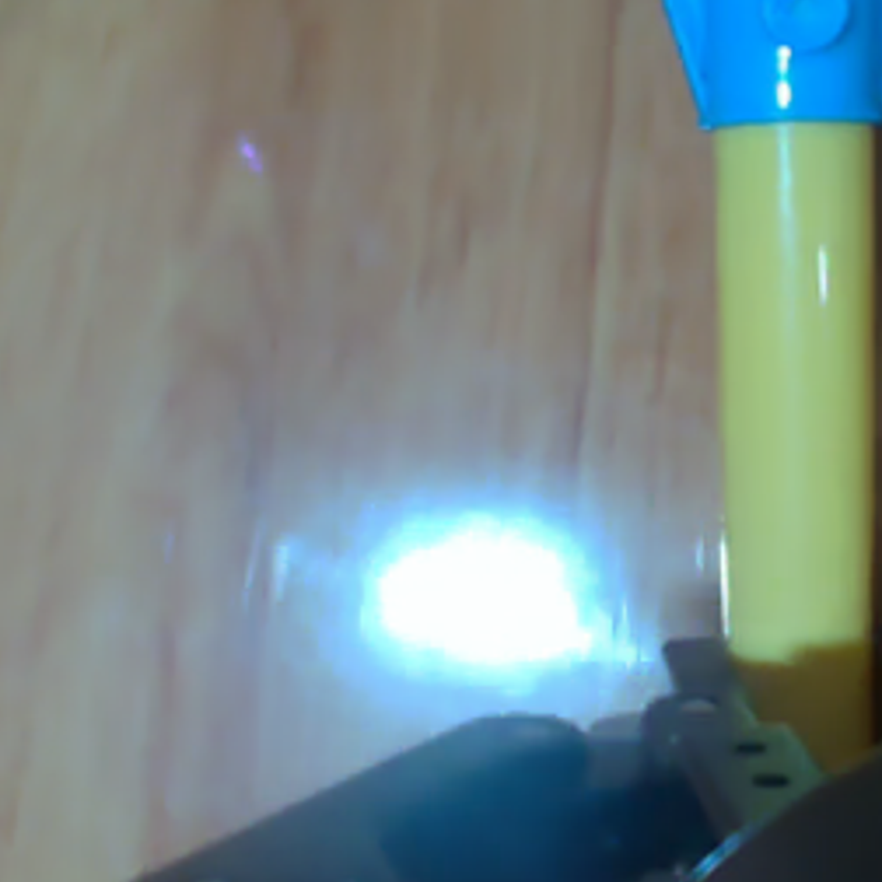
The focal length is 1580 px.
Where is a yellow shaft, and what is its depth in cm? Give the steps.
Position in the image: (789, 166)
Endpoints: (726, 446), (873, 446)
Size in the image = 873 - 726 = 147 px
True size: about 1.6 cm
Distance = focal length * true size / size in the image = 1580 * 1.6 / 147 = 17.2 cm
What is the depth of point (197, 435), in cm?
30.3
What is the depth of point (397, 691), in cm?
29.3
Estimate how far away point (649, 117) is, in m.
0.295
